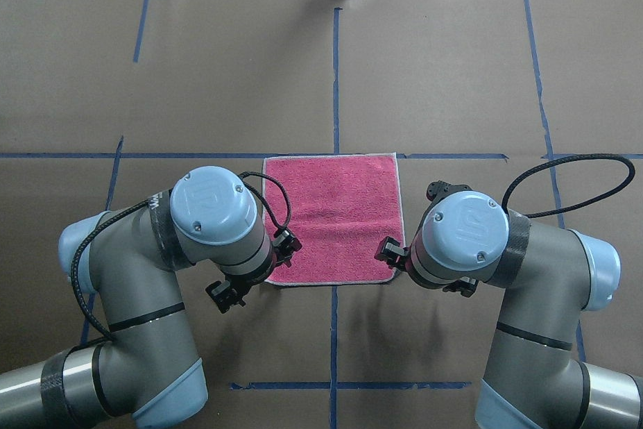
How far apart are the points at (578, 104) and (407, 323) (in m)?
0.544
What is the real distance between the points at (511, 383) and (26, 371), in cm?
47.0
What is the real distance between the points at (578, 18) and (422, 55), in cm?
34.8
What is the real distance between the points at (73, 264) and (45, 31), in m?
0.753
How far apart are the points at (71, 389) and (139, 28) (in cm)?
78.0
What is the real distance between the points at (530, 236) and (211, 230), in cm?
31.1
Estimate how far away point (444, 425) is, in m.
0.737
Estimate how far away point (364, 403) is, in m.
0.740
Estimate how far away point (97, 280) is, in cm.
47.9
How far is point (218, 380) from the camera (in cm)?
75.7
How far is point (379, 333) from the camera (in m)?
0.786
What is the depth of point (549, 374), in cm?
46.6
